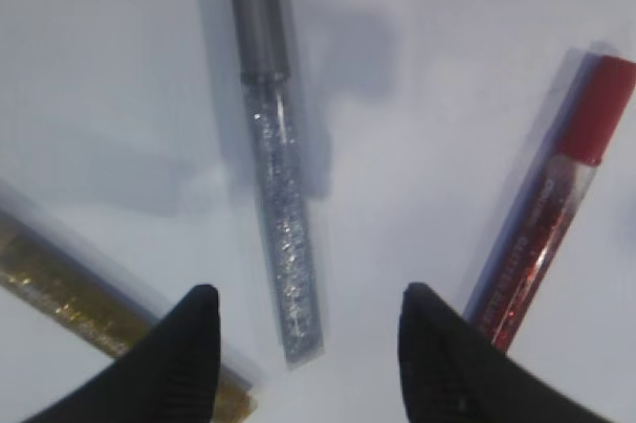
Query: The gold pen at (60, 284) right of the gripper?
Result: Nope.
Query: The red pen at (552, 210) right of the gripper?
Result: Yep.
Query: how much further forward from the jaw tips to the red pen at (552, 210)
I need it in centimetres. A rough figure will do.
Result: 6 centimetres.
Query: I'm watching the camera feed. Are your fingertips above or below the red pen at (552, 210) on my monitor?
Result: Below.
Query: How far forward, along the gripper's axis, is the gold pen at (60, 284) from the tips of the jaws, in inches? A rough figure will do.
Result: 1 inch.
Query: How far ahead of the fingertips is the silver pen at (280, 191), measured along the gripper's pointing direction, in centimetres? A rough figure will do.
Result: 4 centimetres.
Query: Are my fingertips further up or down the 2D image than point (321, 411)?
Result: Up.
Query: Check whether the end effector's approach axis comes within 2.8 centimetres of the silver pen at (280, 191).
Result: Yep.
